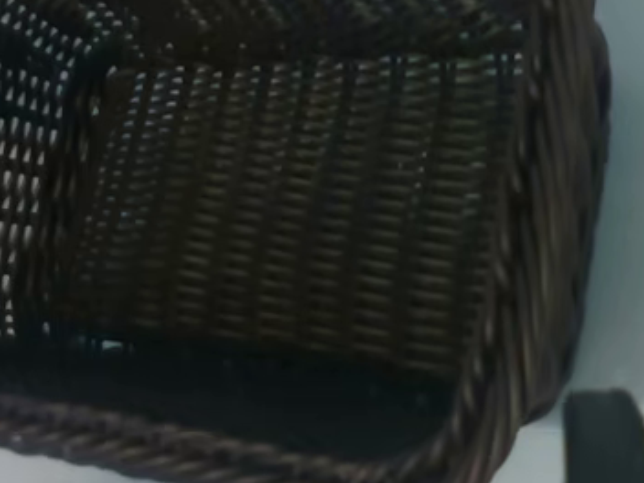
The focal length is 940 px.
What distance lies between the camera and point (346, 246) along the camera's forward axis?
355 millimetres

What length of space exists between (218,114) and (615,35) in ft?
0.559

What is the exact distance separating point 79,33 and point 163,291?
0.411 ft

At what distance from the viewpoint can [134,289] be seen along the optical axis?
39.6 cm

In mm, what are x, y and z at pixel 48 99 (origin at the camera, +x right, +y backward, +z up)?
(-122, -432, 64)

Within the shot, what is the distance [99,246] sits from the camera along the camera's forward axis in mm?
413

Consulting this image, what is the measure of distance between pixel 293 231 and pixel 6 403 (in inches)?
4.79

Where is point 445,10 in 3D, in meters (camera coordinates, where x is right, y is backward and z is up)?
(0.045, -0.337, 0.085)

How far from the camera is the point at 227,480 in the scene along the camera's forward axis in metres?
0.250

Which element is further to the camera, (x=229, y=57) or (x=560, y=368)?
(x=229, y=57)

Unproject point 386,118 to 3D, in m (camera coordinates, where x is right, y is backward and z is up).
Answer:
(0.025, -0.364, 0.048)

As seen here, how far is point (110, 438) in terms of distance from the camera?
26.9cm

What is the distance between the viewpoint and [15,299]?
0.415 metres

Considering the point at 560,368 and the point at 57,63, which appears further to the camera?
the point at 57,63

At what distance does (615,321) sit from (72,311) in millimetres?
224

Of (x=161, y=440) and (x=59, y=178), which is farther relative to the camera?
(x=59, y=178)

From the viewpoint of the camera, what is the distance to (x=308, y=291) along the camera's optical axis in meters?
0.356

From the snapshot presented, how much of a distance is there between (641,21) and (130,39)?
8.67 inches

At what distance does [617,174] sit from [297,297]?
0.126 metres

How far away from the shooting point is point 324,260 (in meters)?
0.357

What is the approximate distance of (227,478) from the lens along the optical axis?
0.819 feet
